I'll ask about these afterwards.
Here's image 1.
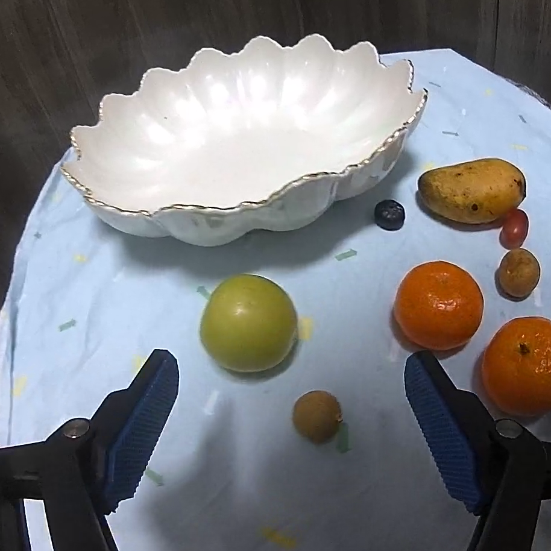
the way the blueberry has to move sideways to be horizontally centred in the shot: left.
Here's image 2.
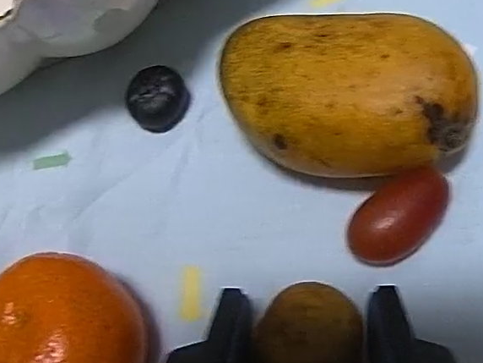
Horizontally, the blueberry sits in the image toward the left.
